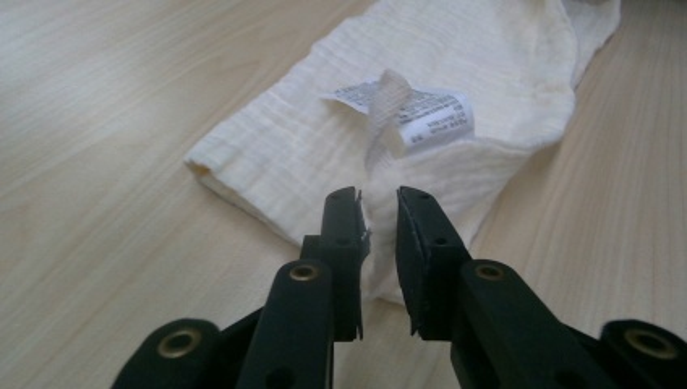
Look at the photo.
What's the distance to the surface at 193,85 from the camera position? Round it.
8 inches.

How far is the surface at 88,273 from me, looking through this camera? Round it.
5 inches.

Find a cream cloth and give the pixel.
454,73

